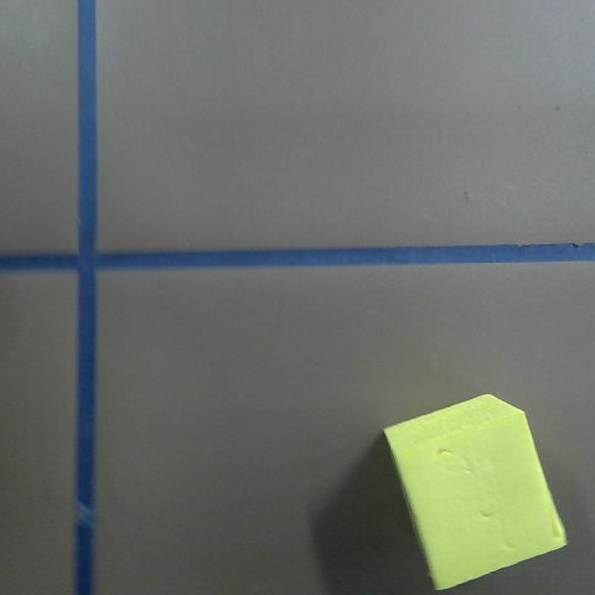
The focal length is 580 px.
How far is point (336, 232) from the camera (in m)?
0.313
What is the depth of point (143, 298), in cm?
30.8
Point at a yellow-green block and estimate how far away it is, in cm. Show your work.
Location: (480, 501)
Opposite edges: (410, 510), (539, 466)
Apparent size = sqrt((539 - 410)^2 + (510 - 466)^2) = 136 px
Real size ≈ 5.9 cm
Distance from the camera = focal length * real size / apparent size = 580 * 5.9 / 136 = 25.2 cm
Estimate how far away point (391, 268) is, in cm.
31.4
